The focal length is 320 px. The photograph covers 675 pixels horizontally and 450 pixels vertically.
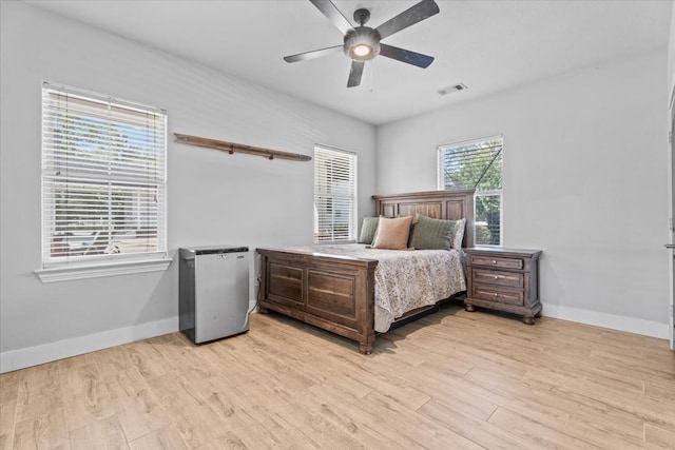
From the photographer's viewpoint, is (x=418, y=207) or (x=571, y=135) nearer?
(x=571, y=135)

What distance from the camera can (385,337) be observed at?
2.93 metres

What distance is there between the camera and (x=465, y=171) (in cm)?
432

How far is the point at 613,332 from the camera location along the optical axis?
3.06 meters

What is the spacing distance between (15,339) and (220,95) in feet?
8.97

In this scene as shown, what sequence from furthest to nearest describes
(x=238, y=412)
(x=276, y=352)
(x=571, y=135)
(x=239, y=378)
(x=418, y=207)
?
(x=418, y=207) → (x=571, y=135) → (x=276, y=352) → (x=239, y=378) → (x=238, y=412)

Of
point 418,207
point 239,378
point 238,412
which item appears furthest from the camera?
point 418,207

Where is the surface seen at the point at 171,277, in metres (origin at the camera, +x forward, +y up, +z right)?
(3.08, -0.51, -1.61)

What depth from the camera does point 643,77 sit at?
303cm

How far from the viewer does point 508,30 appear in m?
2.64

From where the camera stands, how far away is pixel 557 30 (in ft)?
8.69

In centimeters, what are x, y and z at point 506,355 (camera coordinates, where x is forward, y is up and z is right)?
(255, -105, 136)

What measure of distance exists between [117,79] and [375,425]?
11.0 feet

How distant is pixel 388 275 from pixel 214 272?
1.58 m

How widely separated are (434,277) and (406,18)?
8.00ft

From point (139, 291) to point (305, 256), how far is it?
60.3 inches

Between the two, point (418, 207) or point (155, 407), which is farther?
point (418, 207)

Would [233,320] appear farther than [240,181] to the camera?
No

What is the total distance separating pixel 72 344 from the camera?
255 centimetres

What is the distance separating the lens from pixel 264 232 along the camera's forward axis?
3.84m

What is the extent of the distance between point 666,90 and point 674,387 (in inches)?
101

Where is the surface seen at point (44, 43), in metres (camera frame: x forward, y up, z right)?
(2.45, 1.40, -2.26)

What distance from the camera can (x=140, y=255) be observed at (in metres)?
2.91
